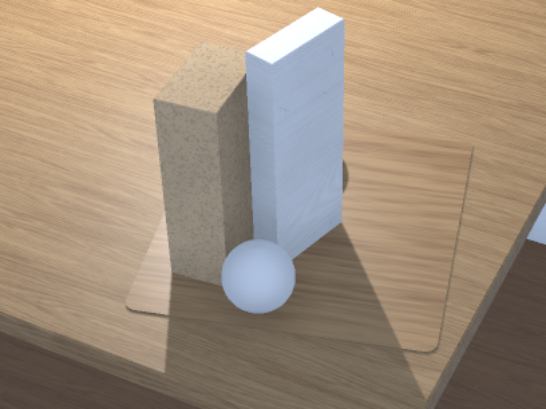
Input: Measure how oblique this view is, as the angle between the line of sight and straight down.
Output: 50°.
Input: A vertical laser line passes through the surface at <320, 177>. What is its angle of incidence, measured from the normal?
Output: 90°.
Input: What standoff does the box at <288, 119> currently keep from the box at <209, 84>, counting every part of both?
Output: 0.5 cm.
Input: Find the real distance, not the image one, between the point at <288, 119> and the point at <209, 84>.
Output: 7.5 cm.
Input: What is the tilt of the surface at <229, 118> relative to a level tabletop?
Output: 90°.
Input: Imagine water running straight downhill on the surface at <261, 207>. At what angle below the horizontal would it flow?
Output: 90°.
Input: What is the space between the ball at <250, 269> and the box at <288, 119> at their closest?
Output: 1.2 cm.
